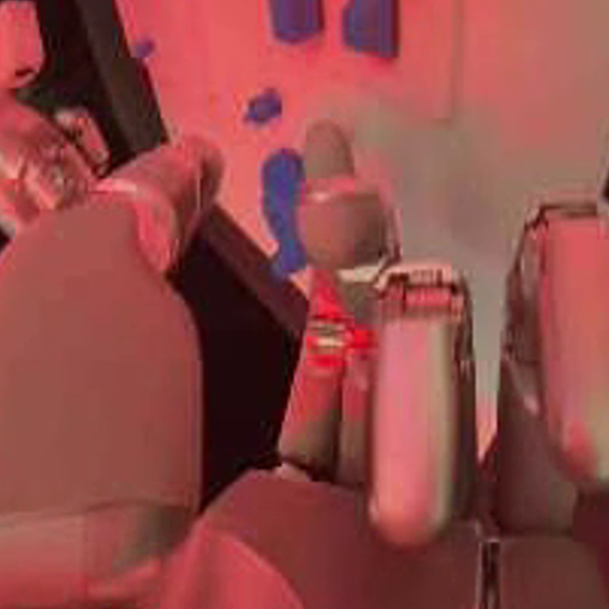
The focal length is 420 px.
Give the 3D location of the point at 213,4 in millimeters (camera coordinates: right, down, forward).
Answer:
(-50, -136, 203)

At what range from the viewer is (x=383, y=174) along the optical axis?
0.17 meters

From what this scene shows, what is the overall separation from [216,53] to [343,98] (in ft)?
0.34

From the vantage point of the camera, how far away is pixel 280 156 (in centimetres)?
22.3

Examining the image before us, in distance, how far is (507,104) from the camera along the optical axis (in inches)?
4.52

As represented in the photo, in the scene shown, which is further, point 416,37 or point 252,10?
point 252,10

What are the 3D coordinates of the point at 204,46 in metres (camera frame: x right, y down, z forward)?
(-0.062, -0.130, 0.234)

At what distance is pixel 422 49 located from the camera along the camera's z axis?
0.12 meters

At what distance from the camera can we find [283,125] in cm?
21.5

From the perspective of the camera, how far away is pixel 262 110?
0.20 m

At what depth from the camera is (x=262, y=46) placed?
191 mm

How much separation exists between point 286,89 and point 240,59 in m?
0.04

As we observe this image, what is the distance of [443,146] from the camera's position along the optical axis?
14.3 centimetres

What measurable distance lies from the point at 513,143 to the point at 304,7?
8.4 centimetres

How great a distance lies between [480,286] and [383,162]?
5.9cm

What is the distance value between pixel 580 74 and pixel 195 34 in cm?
22.5

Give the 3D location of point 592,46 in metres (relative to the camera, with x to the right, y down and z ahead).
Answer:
(0.078, -0.051, 0.085)

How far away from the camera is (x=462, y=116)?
0.13 metres
